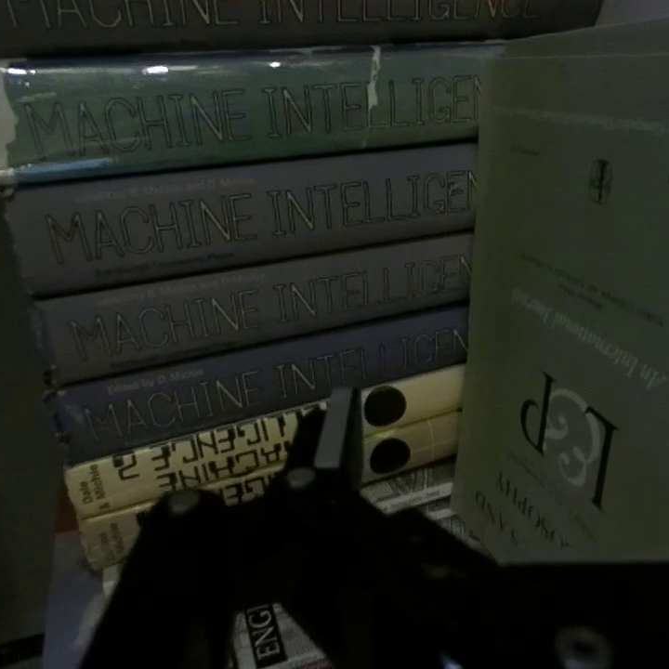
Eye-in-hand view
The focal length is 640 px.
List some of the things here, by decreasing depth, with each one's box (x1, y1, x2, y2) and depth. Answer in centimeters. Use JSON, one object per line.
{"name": "cream book", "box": [78, 412, 461, 570], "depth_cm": 30.1}
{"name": "cream book", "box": [64, 365, 465, 518], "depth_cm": 29.2}
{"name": "dark gray book", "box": [46, 306, 467, 464], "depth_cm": 28.1}
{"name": "dark gray book", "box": [34, 233, 471, 386], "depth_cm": 26.4}
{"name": "dark gray book", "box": [7, 143, 478, 295], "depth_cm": 24.5}

